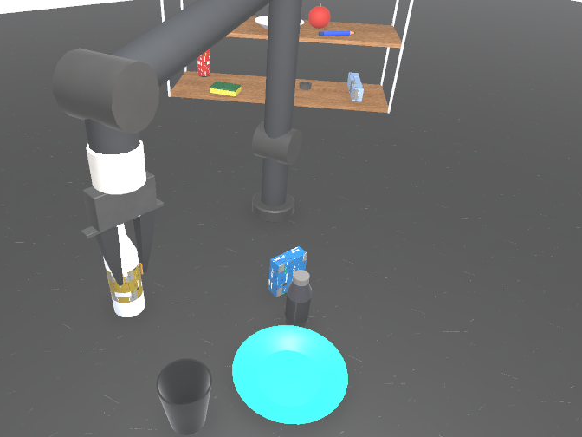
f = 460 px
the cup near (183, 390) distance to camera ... 727 millimetres
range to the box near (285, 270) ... 926 millimetres
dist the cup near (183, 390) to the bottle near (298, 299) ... 255 millimetres
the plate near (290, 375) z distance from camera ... 802 millimetres
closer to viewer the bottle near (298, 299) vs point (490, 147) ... the bottle near (298, 299)
